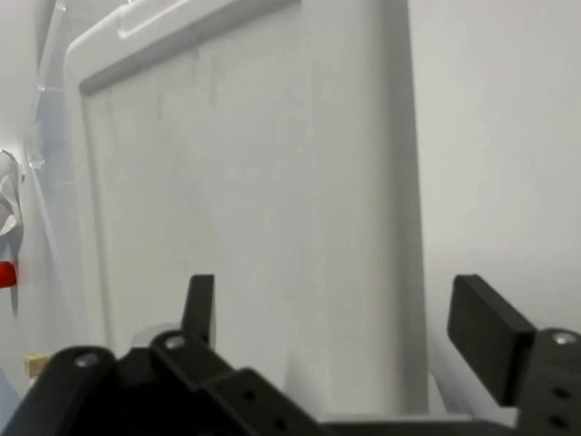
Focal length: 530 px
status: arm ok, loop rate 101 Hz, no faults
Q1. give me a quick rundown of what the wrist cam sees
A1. A big pale panel with a raised rim fills most of the view, next to a plain light surface on the right. Black gripper parts come in along the bottom, and a few small items, including something red, sit at the left edge.

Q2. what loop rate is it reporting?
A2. The loop rate is 101 Hz.

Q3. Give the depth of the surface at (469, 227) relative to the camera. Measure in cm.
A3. About 20.9 centimeters.

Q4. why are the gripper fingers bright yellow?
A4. They aren't, they're black.

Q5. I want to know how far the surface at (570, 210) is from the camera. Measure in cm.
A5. About 18.1 centimeters.

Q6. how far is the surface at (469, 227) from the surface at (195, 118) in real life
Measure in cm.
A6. About 11.5 centimeters.

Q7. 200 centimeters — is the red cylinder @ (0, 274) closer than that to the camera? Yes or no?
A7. Yes.

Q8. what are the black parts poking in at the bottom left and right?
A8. They're the fingers of the gripper the camera is mounted on.

